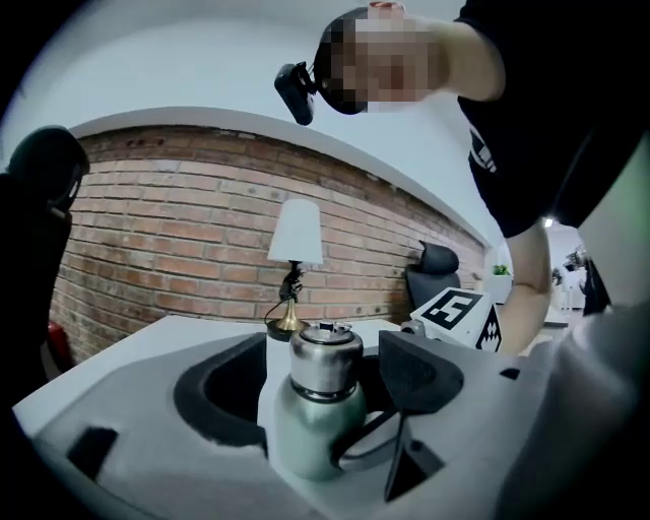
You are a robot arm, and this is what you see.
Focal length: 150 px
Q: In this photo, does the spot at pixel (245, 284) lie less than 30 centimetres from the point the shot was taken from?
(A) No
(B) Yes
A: (A) No
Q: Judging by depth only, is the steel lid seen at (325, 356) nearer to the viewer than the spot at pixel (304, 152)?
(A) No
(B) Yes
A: (B) Yes
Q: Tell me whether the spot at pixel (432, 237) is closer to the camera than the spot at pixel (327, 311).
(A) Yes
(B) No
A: (B) No
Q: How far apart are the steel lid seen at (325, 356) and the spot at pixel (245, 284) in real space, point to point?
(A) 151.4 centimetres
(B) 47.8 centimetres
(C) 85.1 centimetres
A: (B) 47.8 centimetres
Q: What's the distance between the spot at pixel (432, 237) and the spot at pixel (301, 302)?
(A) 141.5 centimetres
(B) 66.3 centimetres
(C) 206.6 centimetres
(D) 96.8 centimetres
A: (D) 96.8 centimetres
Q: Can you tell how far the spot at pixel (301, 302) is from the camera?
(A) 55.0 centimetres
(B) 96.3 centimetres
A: (A) 55.0 centimetres
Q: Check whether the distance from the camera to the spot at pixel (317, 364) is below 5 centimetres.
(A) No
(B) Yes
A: (A) No
